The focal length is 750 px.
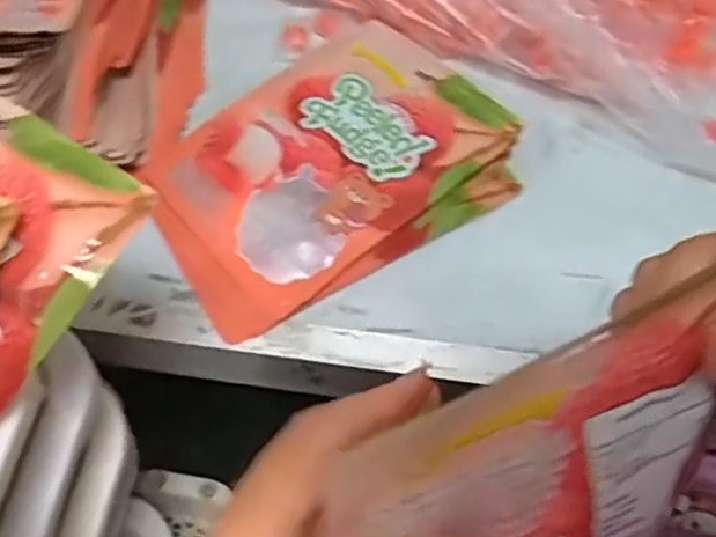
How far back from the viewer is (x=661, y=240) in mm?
546

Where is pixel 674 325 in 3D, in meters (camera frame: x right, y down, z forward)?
(0.091, 0.016, 0.220)

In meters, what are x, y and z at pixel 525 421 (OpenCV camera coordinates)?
(0.048, 0.044, 0.217)

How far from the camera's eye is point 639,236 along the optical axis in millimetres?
542

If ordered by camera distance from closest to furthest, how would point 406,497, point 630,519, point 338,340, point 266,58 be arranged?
point 406,497
point 630,519
point 338,340
point 266,58

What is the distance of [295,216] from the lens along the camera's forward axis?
0.490 metres

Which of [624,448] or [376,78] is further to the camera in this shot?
[376,78]

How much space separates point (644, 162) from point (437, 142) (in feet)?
0.513

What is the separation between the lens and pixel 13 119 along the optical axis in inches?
11.83

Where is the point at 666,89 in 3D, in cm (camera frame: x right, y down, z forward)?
(21.5, -12.5, 52.9)

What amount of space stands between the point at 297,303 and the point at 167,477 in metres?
0.230

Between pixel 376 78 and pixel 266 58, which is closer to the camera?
pixel 376 78

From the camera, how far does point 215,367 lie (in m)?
0.487

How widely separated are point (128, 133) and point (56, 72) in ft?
0.233

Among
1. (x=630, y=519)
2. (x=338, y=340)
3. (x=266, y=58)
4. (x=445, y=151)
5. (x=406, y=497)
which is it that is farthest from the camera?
(x=266, y=58)

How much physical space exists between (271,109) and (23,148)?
262mm

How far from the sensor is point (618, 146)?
564 millimetres

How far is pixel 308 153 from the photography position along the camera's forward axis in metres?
0.518

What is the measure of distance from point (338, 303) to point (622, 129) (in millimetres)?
256

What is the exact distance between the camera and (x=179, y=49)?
58.0 cm

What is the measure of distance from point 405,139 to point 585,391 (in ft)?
1.104

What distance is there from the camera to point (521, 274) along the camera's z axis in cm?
50.0

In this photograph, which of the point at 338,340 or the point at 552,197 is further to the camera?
the point at 552,197
